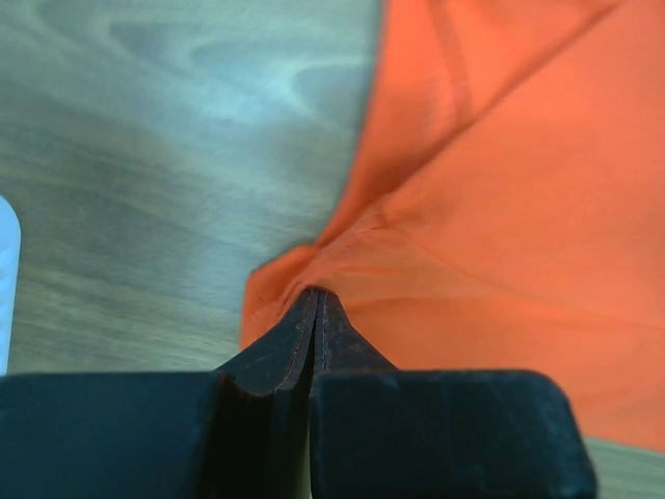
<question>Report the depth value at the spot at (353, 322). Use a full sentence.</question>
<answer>From the look of it, the spot at (353, 322) is 6.4in from the camera.</answer>
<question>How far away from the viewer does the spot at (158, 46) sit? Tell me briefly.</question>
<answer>Measured from the camera, the spot at (158, 46) is 5.4in away.</answer>
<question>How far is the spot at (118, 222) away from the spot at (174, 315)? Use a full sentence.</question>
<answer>Going straight from the spot at (118, 222) to the spot at (174, 315) covers 1.6in.</answer>
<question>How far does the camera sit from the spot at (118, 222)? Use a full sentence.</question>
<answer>From the viewpoint of this photo, the spot at (118, 222) is 5.9in away.</answer>
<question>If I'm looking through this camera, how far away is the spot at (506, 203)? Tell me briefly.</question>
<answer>Measured from the camera, the spot at (506, 203) is 6.0in away.</answer>
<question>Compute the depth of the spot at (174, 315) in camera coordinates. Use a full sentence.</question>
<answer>In this image, the depth of the spot at (174, 315) is roughly 6.3in.</answer>
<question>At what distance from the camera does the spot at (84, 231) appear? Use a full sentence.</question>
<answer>In this image, the depth of the spot at (84, 231) is roughly 5.9in.</answer>
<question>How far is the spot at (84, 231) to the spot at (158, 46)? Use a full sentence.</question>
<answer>Going straight from the spot at (84, 231) to the spot at (158, 46) covers 2.8in.</answer>
